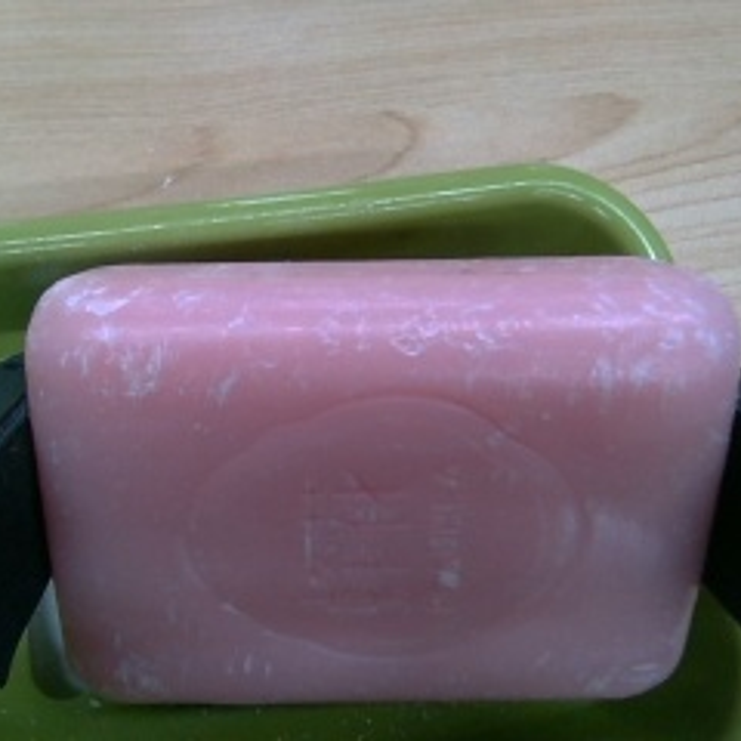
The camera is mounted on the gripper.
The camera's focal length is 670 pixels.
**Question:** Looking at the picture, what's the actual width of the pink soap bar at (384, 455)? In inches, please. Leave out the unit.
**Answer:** 2.0

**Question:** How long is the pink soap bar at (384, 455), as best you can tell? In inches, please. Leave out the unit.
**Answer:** 2.9

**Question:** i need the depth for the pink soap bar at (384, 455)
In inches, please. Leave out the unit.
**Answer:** 2.7

